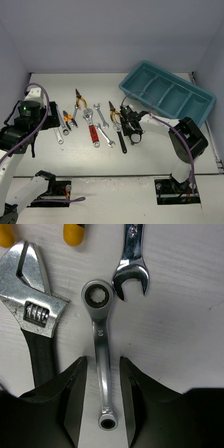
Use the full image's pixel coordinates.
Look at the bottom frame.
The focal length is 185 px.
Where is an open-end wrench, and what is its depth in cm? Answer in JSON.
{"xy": [132, 266], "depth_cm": 11.8}
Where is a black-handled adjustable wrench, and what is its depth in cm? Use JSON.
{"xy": [29, 303], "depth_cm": 12.2}
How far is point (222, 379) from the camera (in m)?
0.154
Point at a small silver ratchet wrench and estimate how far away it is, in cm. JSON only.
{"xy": [100, 340], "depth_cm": 13.6}
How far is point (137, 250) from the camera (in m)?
0.114
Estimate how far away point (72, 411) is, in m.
0.092
